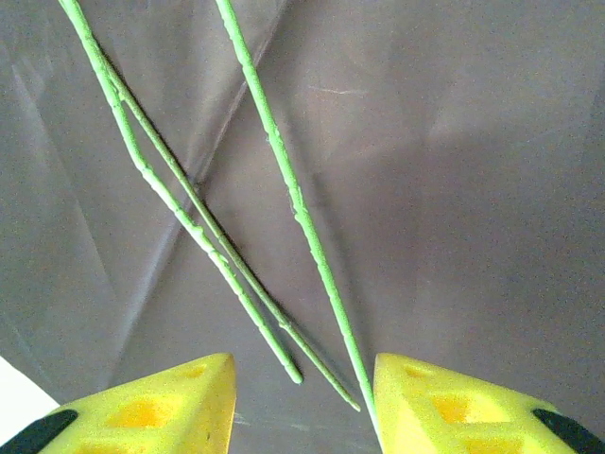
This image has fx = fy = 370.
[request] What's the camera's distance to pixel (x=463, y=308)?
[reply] It's about 16.9 centimeters away.
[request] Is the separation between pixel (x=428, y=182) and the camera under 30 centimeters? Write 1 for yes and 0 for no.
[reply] 1
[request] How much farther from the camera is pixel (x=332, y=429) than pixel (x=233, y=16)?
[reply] Depth difference is 6.5 centimeters.
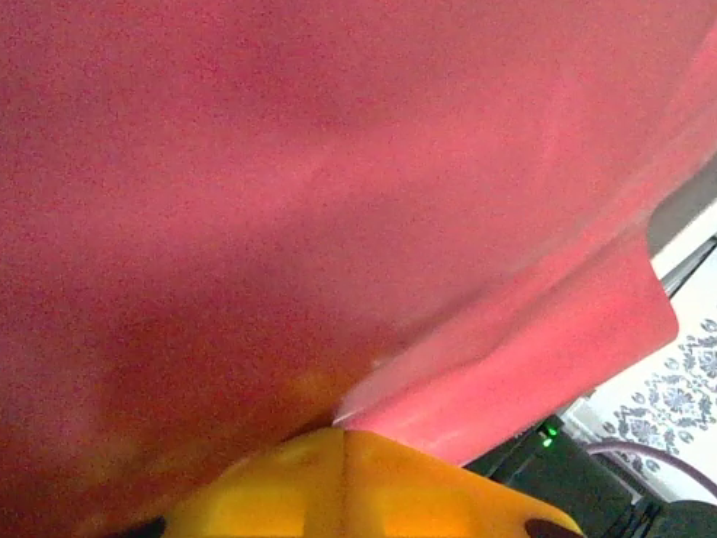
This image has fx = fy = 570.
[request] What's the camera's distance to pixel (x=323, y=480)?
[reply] It's about 7.4 centimeters away.
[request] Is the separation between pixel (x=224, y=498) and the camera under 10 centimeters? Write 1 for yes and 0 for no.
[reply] 1
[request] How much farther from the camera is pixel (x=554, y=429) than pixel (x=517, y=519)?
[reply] Depth difference is 27.0 centimeters.
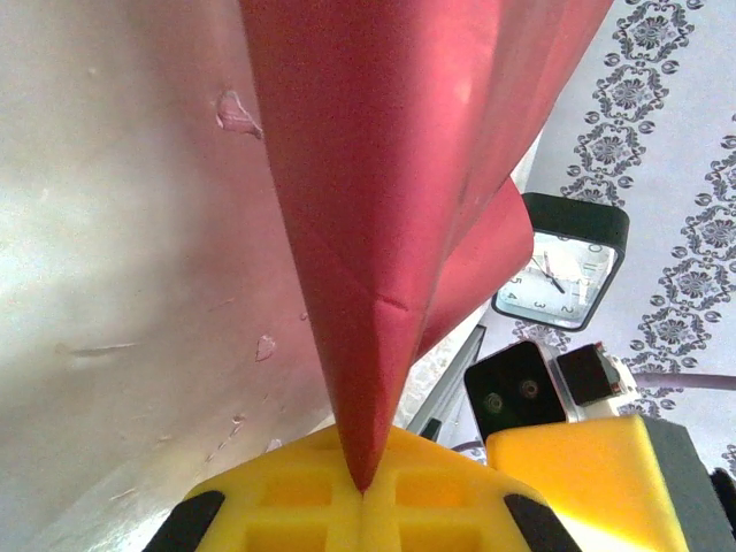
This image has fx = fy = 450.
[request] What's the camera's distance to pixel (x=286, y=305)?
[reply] It's about 11.2 centimeters away.
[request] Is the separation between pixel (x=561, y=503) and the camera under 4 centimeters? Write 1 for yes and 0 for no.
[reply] 0
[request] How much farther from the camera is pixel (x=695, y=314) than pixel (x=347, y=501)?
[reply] Depth difference is 44.3 centimeters.
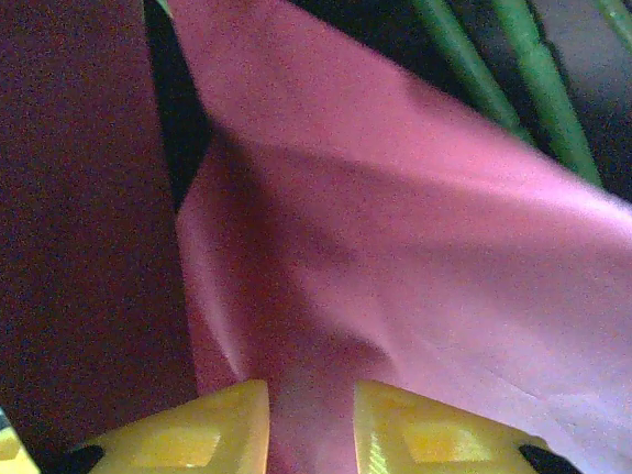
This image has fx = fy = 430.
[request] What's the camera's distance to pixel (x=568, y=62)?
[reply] It's about 8.3 centimeters away.
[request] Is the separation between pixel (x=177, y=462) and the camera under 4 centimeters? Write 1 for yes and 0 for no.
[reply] 0
